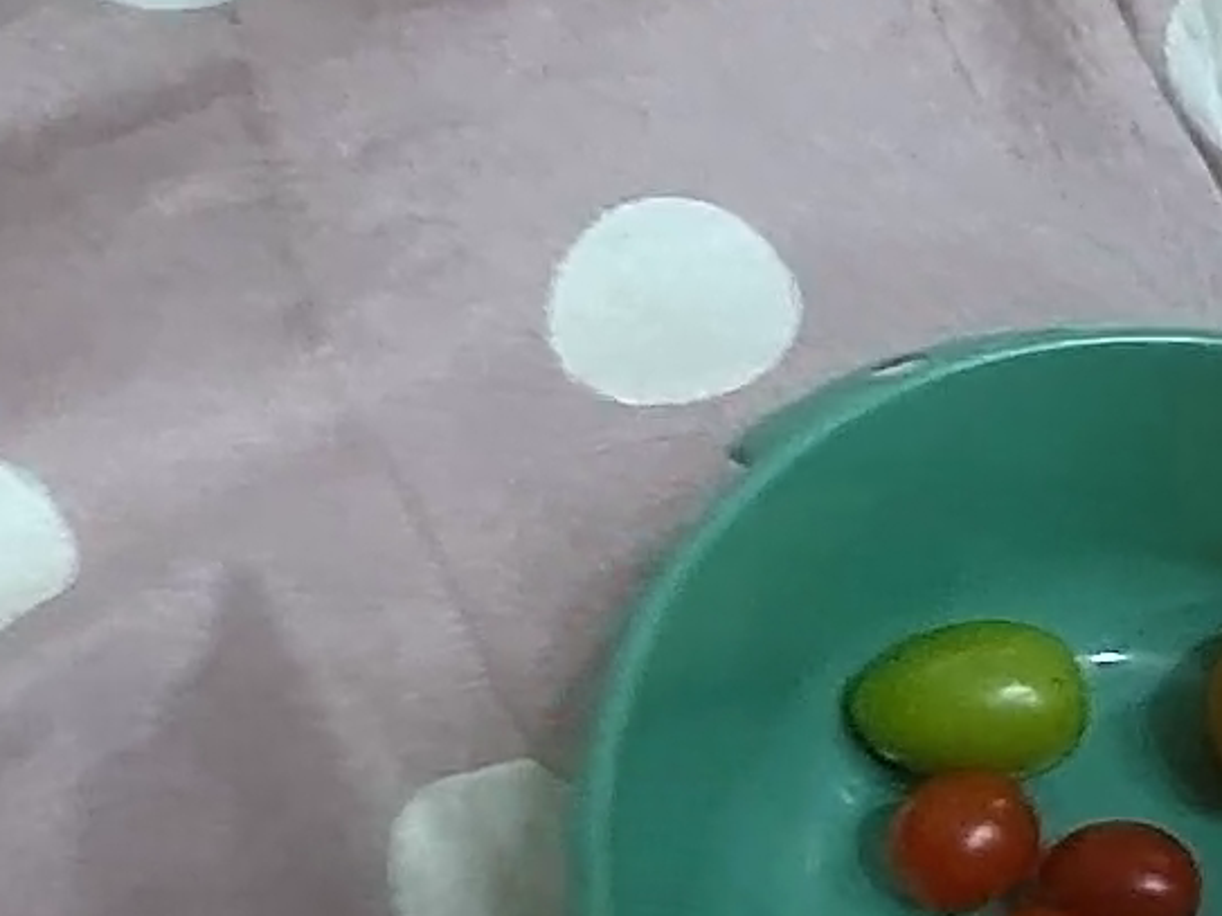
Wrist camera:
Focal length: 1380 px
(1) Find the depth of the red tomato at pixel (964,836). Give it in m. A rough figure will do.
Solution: 0.25 m or so.
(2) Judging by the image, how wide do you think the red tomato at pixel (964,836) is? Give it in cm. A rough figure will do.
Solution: Just about 3 cm.
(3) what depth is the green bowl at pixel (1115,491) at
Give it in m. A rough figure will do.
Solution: 0.27 m or so.
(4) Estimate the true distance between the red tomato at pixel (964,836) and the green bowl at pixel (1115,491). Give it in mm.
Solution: About 76 mm apart.
